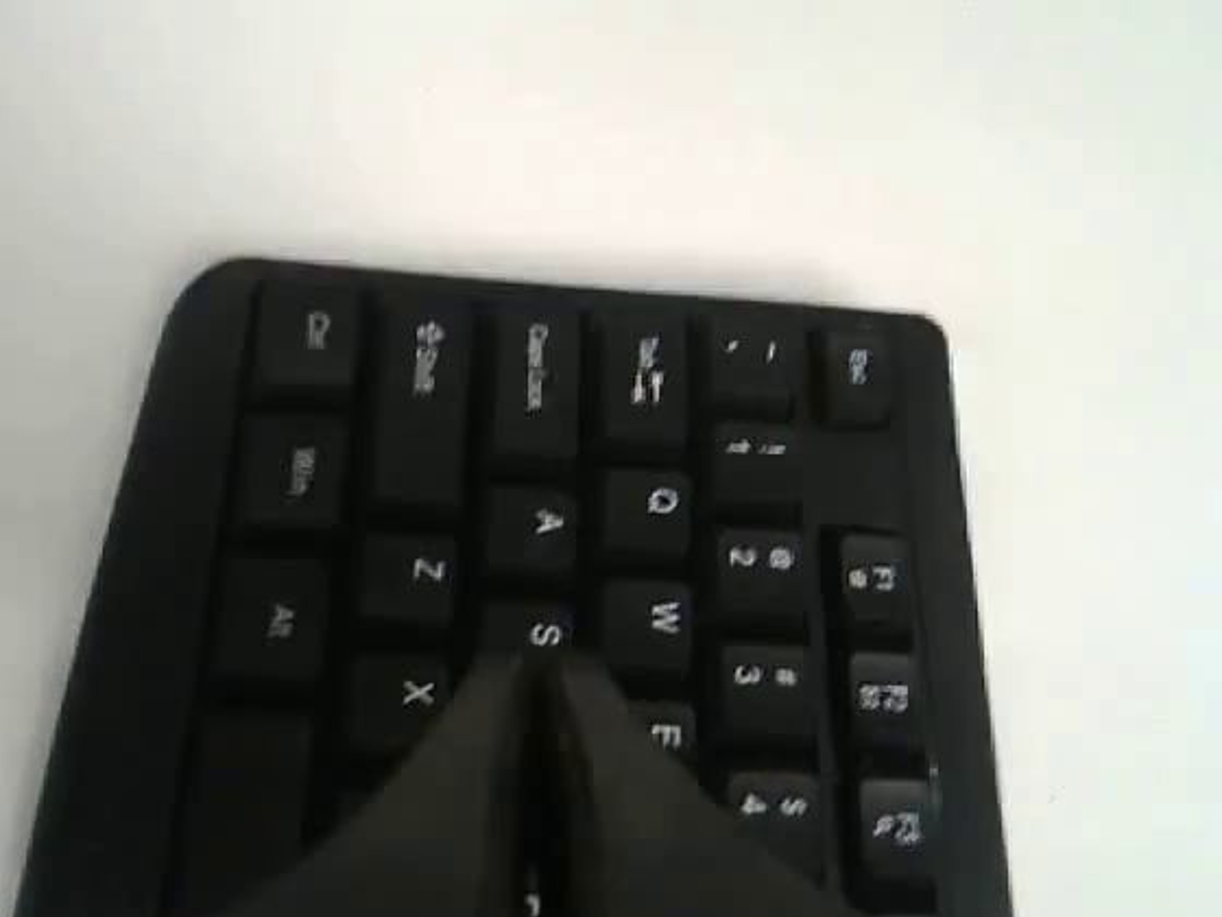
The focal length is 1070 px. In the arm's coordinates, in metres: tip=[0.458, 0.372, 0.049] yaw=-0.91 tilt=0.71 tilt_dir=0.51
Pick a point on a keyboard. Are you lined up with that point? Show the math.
Keyboard: pixel (400, 474)
Going straight down, the gripper lands at: (477, 808)
Error right in the picture ≈ -0.016 m
Error up in the picture ≈ 0.049 m
Picture right, in the arm's axes = (cos(yaw), sin(yaw)) = (cos(-0.91), sin(-0.91)) = (0.614, -0.790)
Picture up, in the arm's axes = (-sin(yaw), cos(yaw)) = (0.790, 0.614)
Move = error right × picture right + error up × picture up = -0.016 × (0.614, -0.790) + 0.049 × (0.790, 0.614) = (0.029, 0.043) m
New position = tip + move = (0.458, 0.372) + (0.029, 0.043) = (0.487, 0.415) m
Distance to move = √(0.029² + 0.043²) = 0.052 m
Lined up (within 0.02 m)? 0.052 ≥ 0.02, so no
